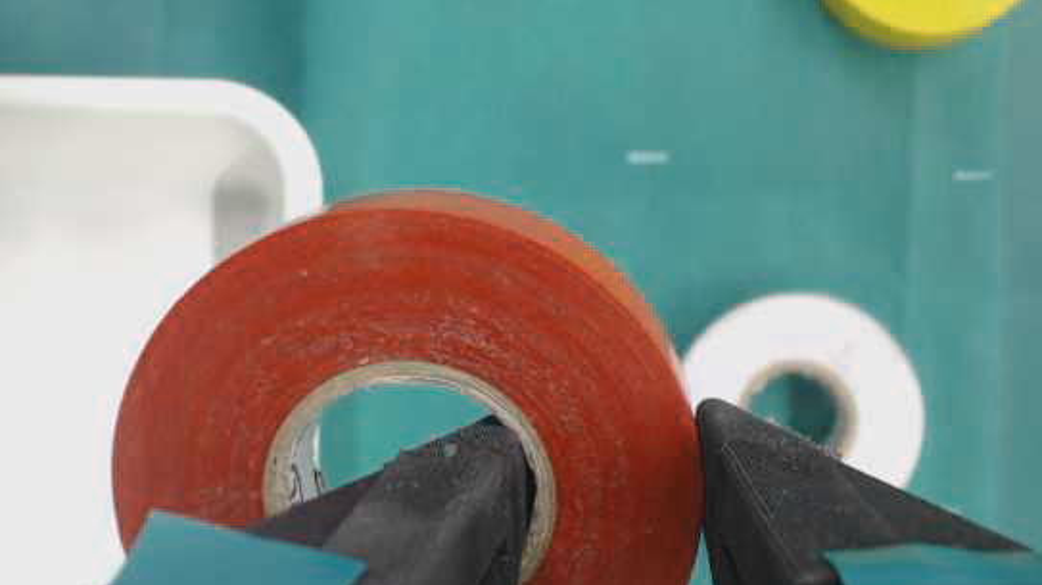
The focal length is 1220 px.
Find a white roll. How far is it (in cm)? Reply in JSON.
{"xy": [816, 336], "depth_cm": 37.0}
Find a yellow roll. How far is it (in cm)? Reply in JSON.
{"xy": [910, 2], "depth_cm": 36.8}
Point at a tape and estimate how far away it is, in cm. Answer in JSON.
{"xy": [457, 290], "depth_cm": 14.0}
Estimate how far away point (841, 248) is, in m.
0.39
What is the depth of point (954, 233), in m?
0.39
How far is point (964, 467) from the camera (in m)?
0.39
